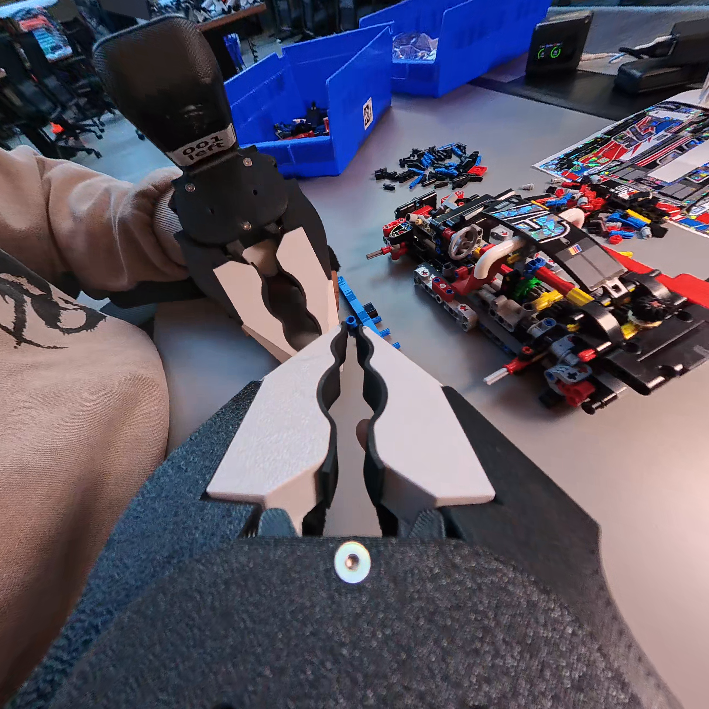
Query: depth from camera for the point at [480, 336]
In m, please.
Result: Looks like 0.218 m.
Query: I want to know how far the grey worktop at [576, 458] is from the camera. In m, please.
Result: Roughly 0.160 m.
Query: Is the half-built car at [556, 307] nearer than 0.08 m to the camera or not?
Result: nope
